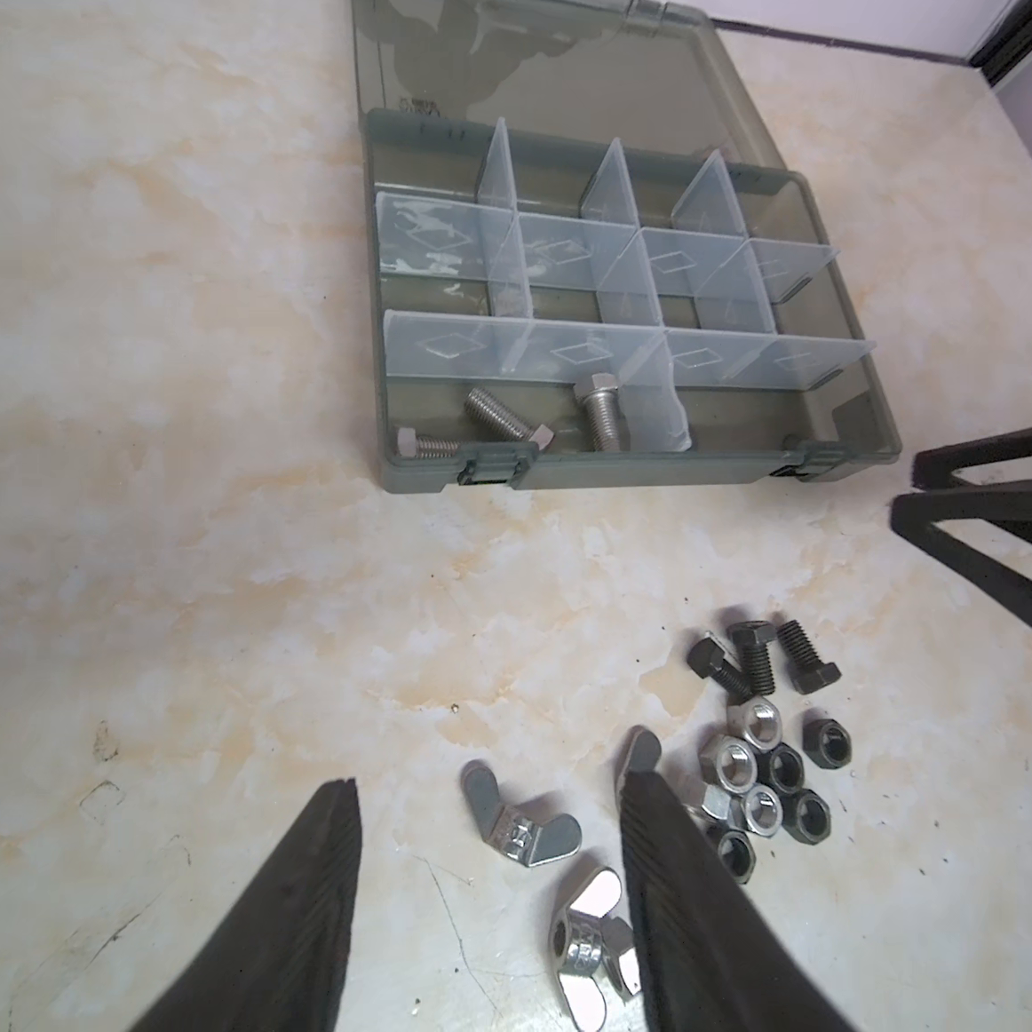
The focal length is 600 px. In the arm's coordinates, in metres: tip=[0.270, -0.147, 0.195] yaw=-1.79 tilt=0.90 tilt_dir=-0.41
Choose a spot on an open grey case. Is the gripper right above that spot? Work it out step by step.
Open grey case: at (639, 469)
Spot straight below the gripper: (379, 779)
Offset right in the picture ≈ 0.119 m
Offset up in the picture ≈ 0.132 m
Picture right, in the arm's axes = (cos(yaw), sin(yaw)) = (cos(-1.79), sin(-1.79)) = (-0.217, -0.976)
Picture up, in the arm's axes = (-sin(yaw), cos(yaw)) = (0.976, -0.217)
Move = offset right × picture right + offset up × picture up = 0.119 × (-0.217, -0.976) + 0.132 × (0.976, -0.217) = (0.103, -0.145) m
Target = tip + move = (0.270, -0.147) + (0.103, -0.145) = (0.373, -0.292) m
Length of the move = √(0.103² + (-0.145)²) = 0.178 m
Lined up (within 0.02 m)? 0.178 ≥ 0.02, so no
